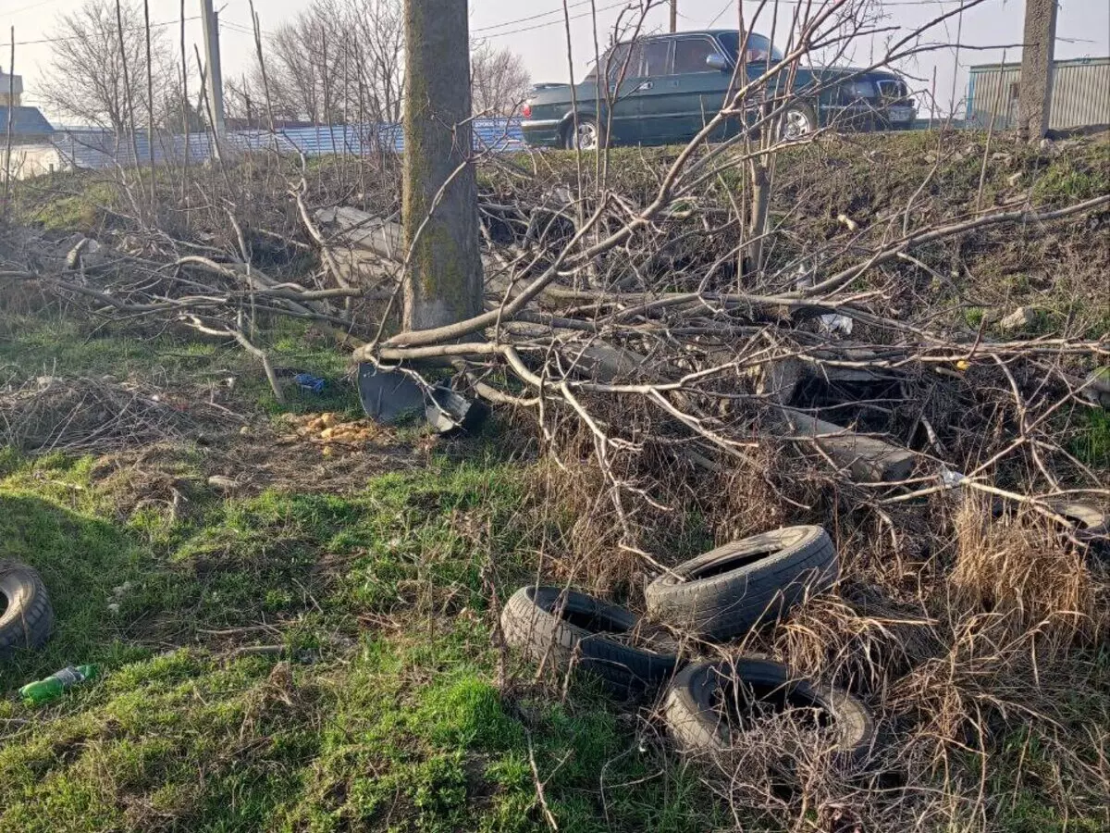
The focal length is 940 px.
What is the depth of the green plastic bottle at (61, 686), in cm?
391.8
